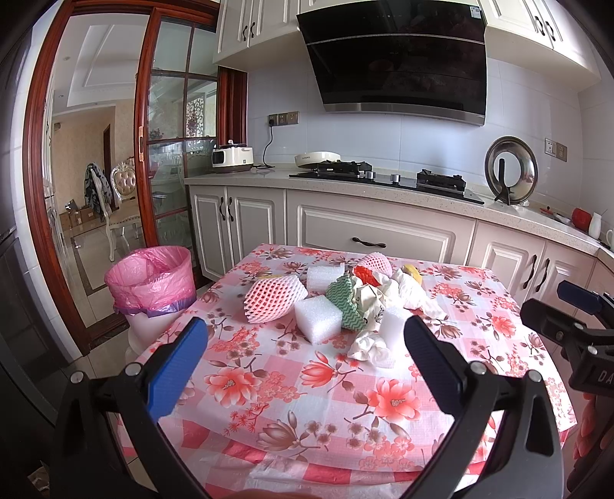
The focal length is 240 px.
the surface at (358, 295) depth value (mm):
424
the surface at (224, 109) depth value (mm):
1486
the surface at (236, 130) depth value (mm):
1608
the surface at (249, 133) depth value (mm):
1623
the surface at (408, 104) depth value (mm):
943
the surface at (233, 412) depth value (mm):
255
